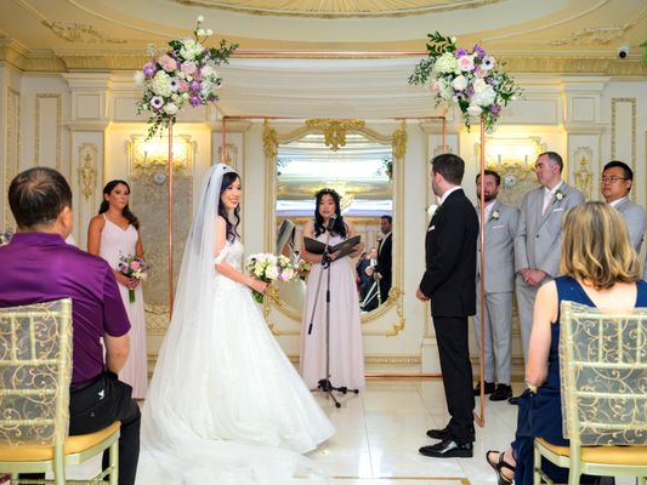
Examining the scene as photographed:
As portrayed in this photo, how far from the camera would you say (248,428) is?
3973mm

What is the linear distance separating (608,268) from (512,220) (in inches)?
153

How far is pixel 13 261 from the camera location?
2360 millimetres

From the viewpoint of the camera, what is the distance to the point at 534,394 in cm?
269

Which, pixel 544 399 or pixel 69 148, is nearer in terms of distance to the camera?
pixel 544 399

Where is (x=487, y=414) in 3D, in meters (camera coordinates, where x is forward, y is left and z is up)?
(5.34, -1.30, -1.36)

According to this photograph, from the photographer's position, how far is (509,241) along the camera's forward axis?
620cm

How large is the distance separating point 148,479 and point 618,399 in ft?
7.93

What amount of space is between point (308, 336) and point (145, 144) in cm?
275

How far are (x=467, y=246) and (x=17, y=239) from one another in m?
2.66

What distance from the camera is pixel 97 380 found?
102 inches

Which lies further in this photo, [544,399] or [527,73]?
[527,73]

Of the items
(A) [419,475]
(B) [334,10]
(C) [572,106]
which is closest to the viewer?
(A) [419,475]

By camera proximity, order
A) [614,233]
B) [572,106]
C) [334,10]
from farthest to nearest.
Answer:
1. [572,106]
2. [334,10]
3. [614,233]

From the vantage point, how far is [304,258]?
638 centimetres

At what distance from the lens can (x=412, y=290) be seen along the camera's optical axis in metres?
7.10

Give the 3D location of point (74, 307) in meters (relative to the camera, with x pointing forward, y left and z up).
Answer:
(2.42, 0.89, -0.23)

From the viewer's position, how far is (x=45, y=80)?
6.99m

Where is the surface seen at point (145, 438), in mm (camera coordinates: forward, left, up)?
(4046, 1065, -1171)

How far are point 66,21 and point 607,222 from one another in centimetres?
513

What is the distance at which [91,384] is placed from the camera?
2.57 meters

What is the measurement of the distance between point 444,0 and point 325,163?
2.27 m

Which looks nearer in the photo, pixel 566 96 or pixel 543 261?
pixel 543 261
